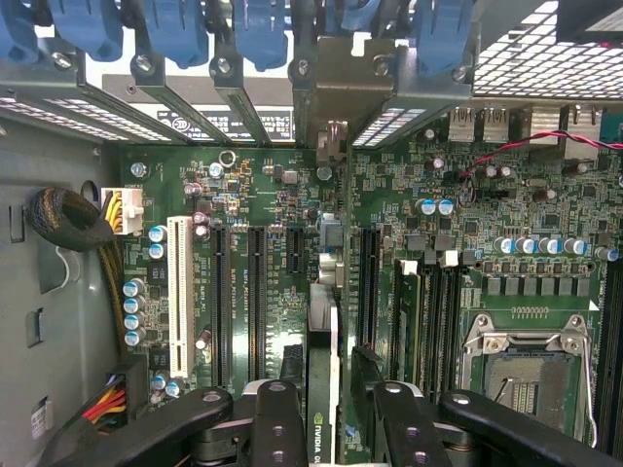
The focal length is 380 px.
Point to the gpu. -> <321, 389>
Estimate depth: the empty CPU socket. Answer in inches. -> 8.7
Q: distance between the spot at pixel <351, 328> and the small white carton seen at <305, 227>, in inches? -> small white carton not visible
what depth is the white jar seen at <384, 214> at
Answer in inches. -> not in this picture
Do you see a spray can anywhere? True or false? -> false
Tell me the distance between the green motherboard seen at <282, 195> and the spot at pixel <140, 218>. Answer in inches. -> 3.0
